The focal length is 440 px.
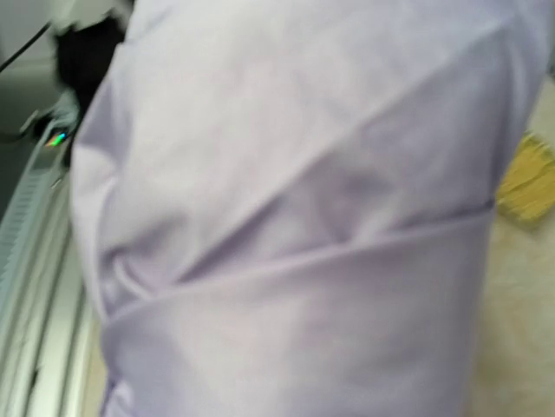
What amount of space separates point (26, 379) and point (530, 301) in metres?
0.458

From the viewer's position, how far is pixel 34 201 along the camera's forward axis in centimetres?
46.5

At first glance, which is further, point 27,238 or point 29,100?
point 29,100

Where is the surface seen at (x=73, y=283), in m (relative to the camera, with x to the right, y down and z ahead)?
(-0.188, 0.070, 0.392)

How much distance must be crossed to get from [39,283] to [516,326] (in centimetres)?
44.8

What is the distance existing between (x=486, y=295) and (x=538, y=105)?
1.377 feet

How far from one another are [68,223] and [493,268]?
1.448 feet

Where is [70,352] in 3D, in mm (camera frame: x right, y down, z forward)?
(-170, 120, 343)

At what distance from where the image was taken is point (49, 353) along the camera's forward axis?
1.118 feet

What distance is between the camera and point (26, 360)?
0.334 metres

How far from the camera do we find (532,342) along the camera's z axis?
355 millimetres

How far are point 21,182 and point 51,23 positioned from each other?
0.617 ft

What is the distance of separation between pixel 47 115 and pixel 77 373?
1.321ft

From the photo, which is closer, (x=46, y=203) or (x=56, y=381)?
(x=56, y=381)

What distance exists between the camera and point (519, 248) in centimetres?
43.2

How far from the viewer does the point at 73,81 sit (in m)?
0.470

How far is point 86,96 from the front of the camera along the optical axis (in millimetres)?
493

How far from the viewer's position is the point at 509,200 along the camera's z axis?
1.494 ft

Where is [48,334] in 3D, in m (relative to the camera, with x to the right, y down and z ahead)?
(-0.195, 0.109, 0.353)

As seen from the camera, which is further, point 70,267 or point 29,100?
point 29,100

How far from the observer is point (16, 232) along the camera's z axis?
1.418ft
